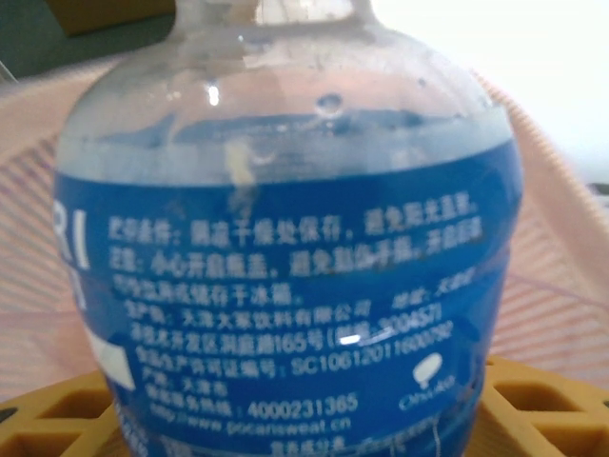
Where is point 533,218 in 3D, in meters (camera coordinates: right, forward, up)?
(0.097, 0.153, 0.003)

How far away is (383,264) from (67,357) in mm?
185

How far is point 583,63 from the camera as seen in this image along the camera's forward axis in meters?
0.374

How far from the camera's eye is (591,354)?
0.137 metres

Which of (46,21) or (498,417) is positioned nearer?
(498,417)

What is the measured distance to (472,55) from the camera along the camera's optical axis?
0.377 m

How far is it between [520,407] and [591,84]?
0.461 m

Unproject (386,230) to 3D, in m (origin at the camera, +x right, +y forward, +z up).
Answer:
(0.012, 0.050, -0.001)

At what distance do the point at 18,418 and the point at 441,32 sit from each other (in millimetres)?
413

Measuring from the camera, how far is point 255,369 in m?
0.048

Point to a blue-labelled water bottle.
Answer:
(295, 267)

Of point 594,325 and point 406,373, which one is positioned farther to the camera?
point 594,325

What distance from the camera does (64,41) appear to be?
1594 mm

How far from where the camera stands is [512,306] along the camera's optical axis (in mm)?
168

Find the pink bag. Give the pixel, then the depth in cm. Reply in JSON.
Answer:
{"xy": [562, 257], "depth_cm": 14.3}

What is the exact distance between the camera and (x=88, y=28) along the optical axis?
162.0 centimetres

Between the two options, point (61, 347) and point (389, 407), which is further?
point (61, 347)

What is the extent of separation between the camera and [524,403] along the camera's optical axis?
0.071 metres
